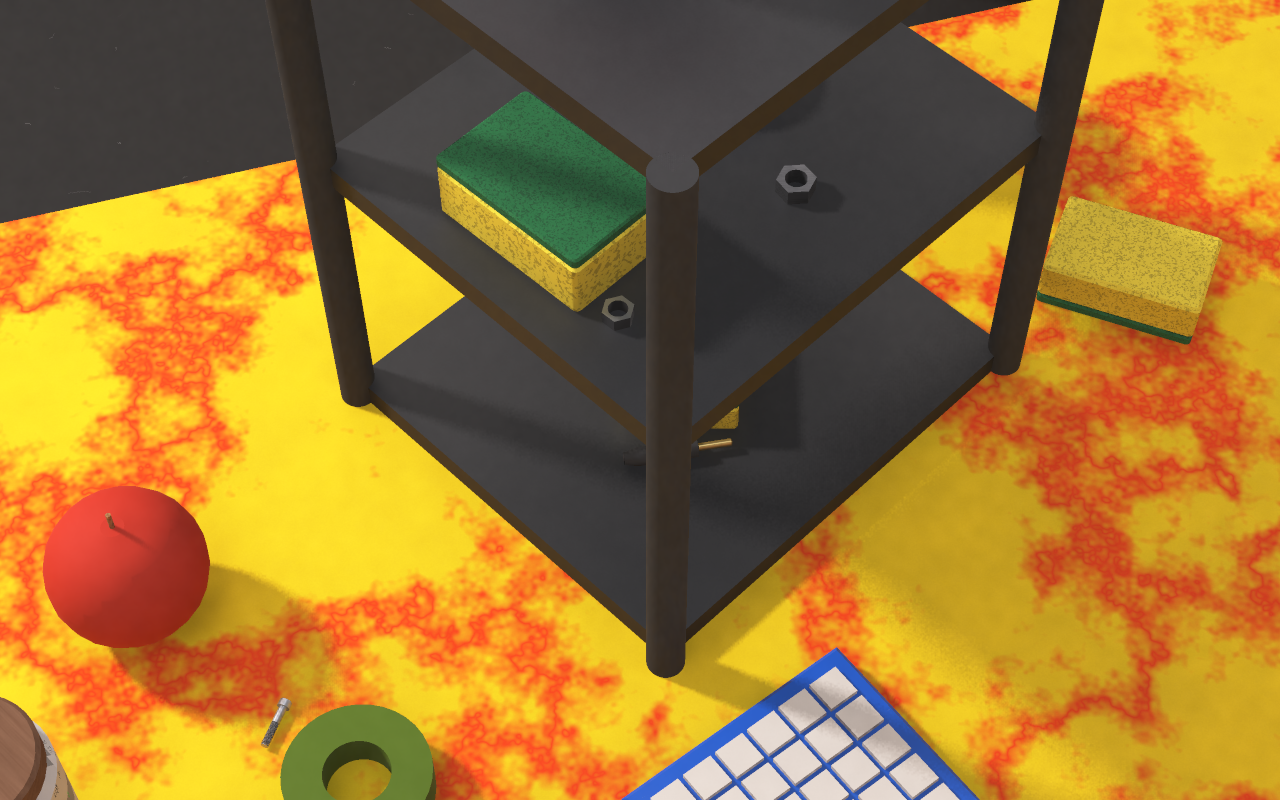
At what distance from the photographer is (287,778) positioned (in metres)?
1.009

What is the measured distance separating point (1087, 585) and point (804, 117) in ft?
0.899

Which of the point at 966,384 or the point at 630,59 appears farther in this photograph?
the point at 966,384

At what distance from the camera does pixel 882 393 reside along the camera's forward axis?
1.142 meters

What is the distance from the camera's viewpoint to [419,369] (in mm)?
1152

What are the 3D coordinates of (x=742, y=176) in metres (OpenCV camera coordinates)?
(0.047, -0.102, 1.003)

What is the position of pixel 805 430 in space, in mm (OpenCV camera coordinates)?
(85, 16, 1129)

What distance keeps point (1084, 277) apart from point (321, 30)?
48.91 inches

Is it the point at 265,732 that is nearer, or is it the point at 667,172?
the point at 667,172

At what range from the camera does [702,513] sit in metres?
1.099

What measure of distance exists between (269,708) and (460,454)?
0.162 metres

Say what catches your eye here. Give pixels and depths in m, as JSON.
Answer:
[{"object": "nut", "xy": [799, 177], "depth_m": 0.998}, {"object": "sponge", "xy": [547, 199], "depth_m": 0.947}]

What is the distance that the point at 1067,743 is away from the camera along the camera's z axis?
3.411ft

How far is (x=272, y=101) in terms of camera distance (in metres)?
2.175

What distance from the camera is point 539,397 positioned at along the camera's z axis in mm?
1141

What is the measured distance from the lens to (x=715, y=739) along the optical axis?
1026 mm

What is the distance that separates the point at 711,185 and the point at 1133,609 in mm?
302

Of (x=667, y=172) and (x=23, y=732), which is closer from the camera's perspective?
(x=667, y=172)
